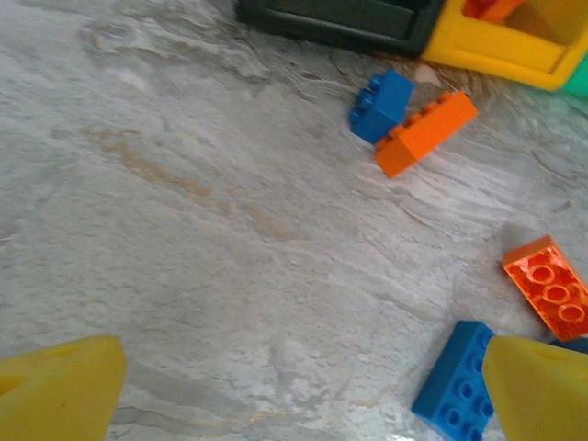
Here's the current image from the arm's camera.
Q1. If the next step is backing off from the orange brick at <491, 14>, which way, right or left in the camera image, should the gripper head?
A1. left

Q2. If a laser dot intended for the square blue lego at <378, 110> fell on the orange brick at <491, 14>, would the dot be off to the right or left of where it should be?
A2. right

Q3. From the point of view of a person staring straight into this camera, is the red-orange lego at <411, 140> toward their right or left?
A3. left

